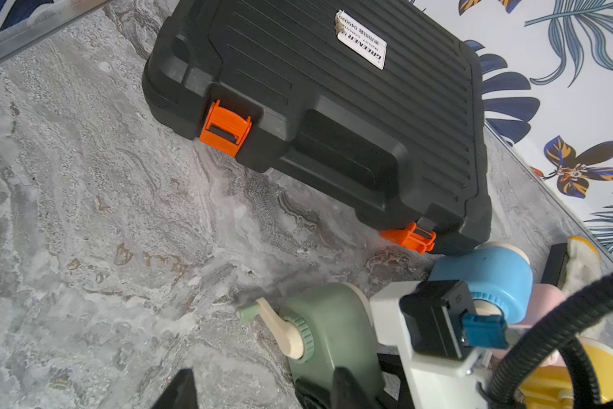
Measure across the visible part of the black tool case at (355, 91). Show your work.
Real size: about 34.7 cm
Opposite edges: (177, 6), (486, 154)
Size in the image = sqrt((486 - 177)^2 + (154 - 6)^2) = 343 px
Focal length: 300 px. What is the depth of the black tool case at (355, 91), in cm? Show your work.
Distance = focal length * real size / size in the image = 300 * 34.7 / 343 = 30.3 cm
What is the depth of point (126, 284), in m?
0.232
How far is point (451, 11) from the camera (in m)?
0.476
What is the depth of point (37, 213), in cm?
22.3
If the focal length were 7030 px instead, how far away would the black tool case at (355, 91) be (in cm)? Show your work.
Distance = focal length * real size / size in the image = 7030 * 34.7 / 343 = 711.2 cm
